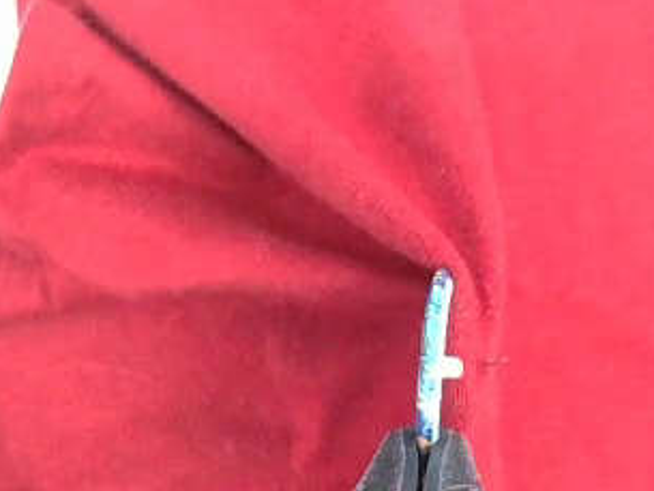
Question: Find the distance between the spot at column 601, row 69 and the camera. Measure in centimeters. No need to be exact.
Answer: 26

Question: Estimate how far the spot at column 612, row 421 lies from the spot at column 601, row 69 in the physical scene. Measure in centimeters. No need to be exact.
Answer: 11

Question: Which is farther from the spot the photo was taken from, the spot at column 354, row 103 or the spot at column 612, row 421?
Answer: spot at column 612, row 421

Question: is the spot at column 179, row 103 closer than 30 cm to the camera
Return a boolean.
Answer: true

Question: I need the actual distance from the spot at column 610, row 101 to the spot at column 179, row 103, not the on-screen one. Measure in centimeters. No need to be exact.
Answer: 13

